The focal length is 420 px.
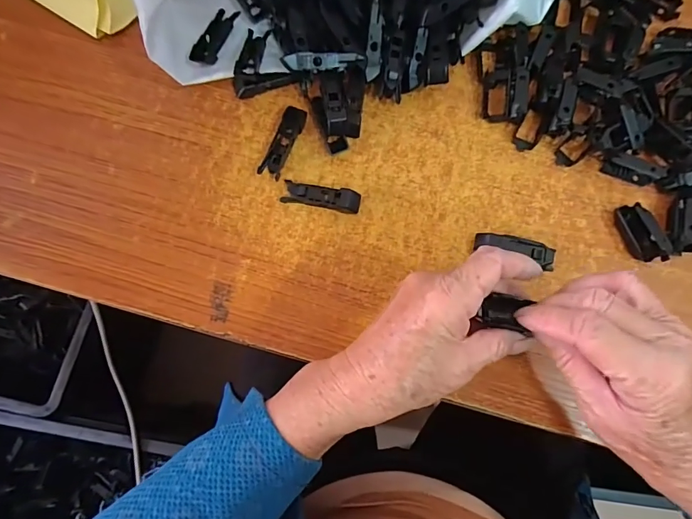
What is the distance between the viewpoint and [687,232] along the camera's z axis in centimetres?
34.3

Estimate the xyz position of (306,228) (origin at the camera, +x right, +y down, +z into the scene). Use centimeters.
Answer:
(-3.4, -2.7, 36.5)

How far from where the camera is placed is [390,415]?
23.8 cm

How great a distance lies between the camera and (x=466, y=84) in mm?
391

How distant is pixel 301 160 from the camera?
1.231 feet

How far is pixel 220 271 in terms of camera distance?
0.355 m

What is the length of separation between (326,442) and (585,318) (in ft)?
0.515

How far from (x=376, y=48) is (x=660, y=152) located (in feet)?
0.881

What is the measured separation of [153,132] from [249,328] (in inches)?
7.73

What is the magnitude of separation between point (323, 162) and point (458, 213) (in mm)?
129

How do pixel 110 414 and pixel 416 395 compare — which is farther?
pixel 110 414

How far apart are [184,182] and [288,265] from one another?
0.118 metres

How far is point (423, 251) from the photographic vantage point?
1.189 ft

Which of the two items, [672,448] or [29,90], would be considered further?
[29,90]

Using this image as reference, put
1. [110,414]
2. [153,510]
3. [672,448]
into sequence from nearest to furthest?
1. [672,448]
2. [153,510]
3. [110,414]

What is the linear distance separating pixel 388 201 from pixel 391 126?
2.81 inches

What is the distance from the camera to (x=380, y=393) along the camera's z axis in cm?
23.3

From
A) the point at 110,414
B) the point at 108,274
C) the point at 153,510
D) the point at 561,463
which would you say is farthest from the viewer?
the point at 110,414

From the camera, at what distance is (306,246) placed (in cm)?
36.2

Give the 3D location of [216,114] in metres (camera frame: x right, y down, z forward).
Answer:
(-0.118, -0.132, 0.381)

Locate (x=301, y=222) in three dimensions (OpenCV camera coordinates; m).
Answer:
(-0.039, -0.033, 0.366)

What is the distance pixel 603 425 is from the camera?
231 mm
